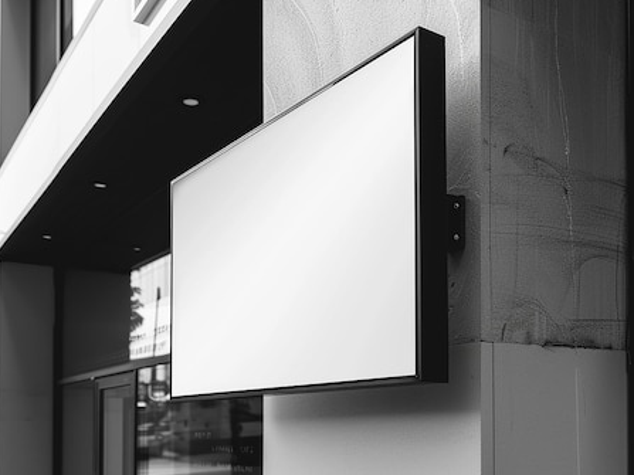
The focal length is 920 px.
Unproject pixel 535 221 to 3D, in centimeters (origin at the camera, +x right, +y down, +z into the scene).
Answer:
(48, -3, 201)

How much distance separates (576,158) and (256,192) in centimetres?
96

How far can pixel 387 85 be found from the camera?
2062 millimetres

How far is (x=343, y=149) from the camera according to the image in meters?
2.23

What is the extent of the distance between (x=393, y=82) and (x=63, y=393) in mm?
7701

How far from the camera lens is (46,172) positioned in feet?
21.5

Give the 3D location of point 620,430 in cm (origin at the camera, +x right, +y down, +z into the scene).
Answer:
(68, 43, 207)

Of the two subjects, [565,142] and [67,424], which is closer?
[565,142]

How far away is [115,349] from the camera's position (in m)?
7.75

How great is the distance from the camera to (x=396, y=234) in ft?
6.58

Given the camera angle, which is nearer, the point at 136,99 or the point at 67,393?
the point at 136,99

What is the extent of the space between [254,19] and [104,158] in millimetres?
2324

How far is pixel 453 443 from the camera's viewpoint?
1.92 metres

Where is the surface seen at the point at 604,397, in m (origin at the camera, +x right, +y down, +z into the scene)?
(0.64, 0.36, 2.05)

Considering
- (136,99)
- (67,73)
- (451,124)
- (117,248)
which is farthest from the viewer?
(117,248)

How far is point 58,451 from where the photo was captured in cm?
892

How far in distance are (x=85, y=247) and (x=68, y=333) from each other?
112 centimetres

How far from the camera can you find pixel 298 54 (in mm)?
2712

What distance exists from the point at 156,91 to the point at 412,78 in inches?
104

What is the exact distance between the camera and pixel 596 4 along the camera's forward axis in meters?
2.18

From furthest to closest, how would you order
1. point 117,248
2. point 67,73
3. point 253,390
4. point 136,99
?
point 117,248
point 67,73
point 136,99
point 253,390

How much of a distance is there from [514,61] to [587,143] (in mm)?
278

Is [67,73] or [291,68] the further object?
[67,73]
